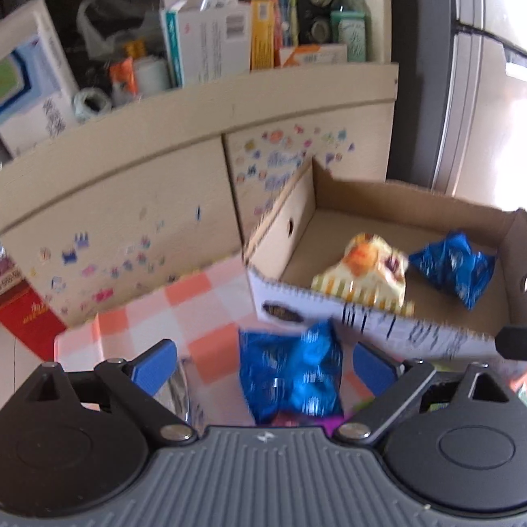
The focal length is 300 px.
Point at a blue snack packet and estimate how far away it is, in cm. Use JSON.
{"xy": [285, 372], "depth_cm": 20.4}
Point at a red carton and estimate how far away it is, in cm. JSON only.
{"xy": [22, 322], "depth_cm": 45.3}
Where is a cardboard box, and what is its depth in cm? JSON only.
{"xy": [208, 44], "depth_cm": 21.9}
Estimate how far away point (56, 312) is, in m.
0.31
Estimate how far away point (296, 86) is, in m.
0.29
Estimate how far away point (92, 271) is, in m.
0.30
